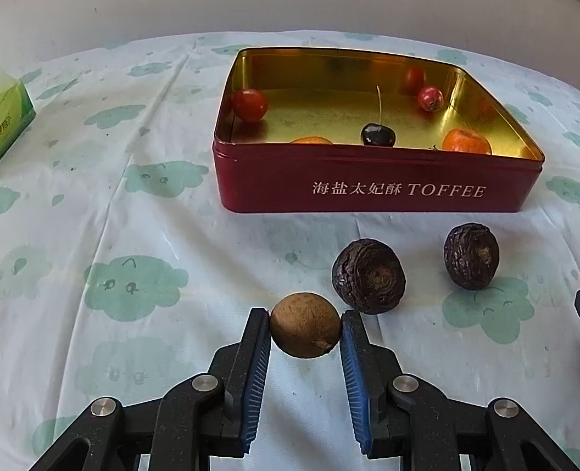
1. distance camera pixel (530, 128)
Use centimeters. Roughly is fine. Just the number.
32
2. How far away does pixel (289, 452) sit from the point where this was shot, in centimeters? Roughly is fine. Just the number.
12
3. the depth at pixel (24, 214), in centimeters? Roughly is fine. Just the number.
21
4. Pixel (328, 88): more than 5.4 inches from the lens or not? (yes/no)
yes
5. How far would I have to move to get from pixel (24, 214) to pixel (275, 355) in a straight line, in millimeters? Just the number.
226
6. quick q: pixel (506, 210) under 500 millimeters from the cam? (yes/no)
yes
